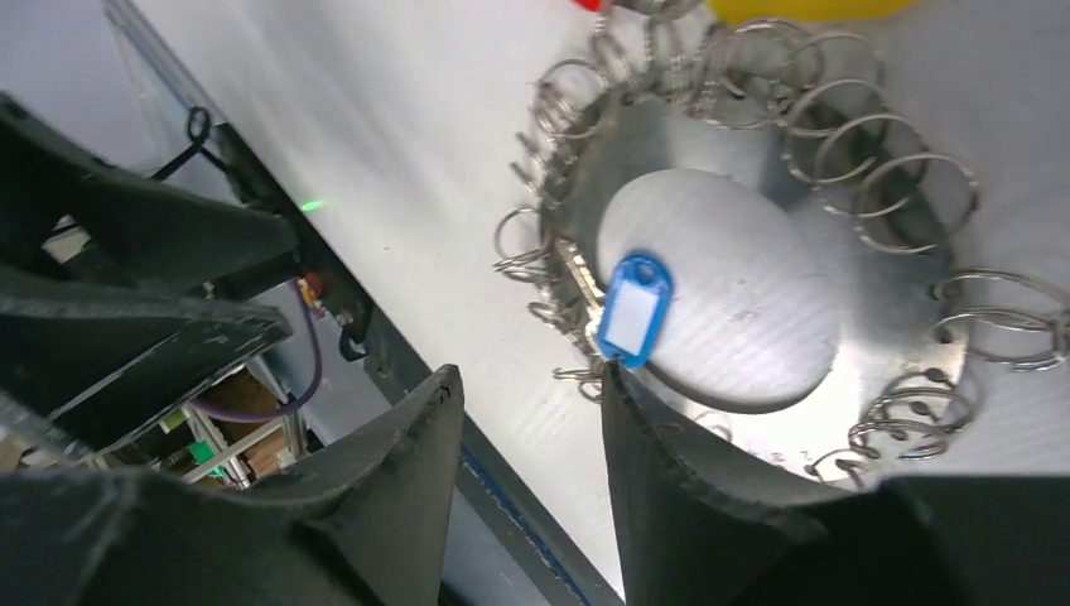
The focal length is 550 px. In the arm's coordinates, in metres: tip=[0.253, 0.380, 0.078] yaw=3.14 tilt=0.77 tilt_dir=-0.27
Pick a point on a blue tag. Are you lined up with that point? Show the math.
Blue tag: at (640, 284)
Going straight down, the gripper lands at: (653, 277)
Gap right in the picture ≈ -0.004 m
Gap up in the picture ≈ -0.004 m
Picture right, in the arm's axes = (cos(yaw), sin(yaw)) = (cos(3.14), sin(3.14)) = (-1.000, 0.002)
Picture up, in the arm's axes = (-sin(yaw), cos(yaw)) = (-0.002, -1.000)
Move = gap right * picture right + gap up * picture up = -0.004 * (-1.000, 0.002) + (-0.004) * (-0.002, -1.000) = (0.004, 0.004) m
Goal = tip + move = (0.253, 0.380) + (0.004, 0.004) = (0.257, 0.384) m
Length of the move = sqrt(0.004^2 + 0.004^2) = 0.006 m
Lined up (within 0.02 m)? 0.006 < 0.02, so yes
